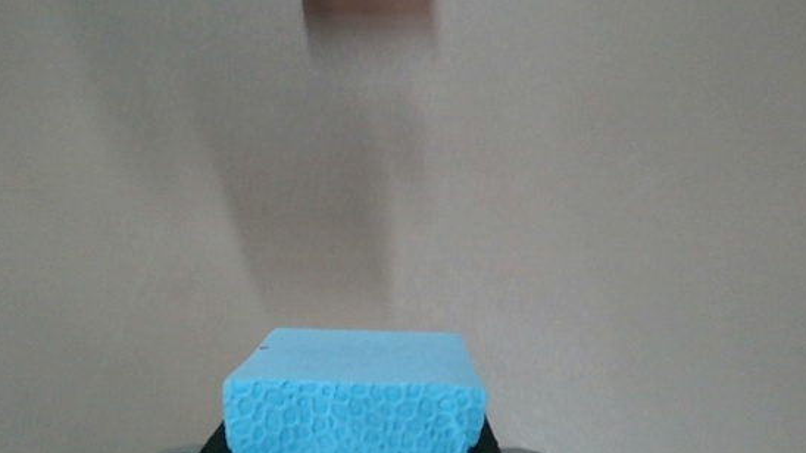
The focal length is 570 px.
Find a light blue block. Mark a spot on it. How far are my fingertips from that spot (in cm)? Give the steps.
Where the fingertips would meet: pixel (360, 443), depth ≈ 16.4 cm
Light blue block: pixel (353, 427), depth ≈ 12.0 cm
Ahead = object depth - fingertip depth = 12.0 - 16.4 = -4.4 cm
Right of the fingertips ≈ 0.1 cm
Down from the fingertips ≈ -2.0 cm
Straight-line distance = sqrt(ahead^2 + right^2 + down^2) = sqrt((-4.4)^2 + 0.1^2 + (-2.0)^2) = 4.8 cm
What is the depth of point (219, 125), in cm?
27.0
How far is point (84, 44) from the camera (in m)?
0.265
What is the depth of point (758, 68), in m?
0.268
